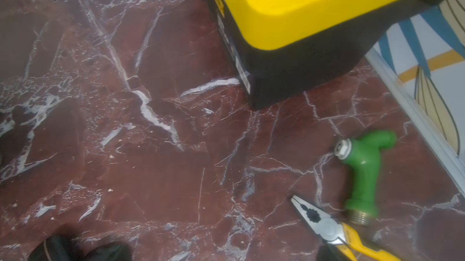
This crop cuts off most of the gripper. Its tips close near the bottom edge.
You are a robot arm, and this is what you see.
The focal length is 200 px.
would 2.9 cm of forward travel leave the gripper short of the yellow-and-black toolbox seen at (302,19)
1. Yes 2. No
1
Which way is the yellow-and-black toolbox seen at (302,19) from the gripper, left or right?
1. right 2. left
1
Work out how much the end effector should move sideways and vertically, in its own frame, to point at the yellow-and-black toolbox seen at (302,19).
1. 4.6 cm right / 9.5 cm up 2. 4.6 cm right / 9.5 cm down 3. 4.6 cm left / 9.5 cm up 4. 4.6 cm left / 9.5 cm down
1
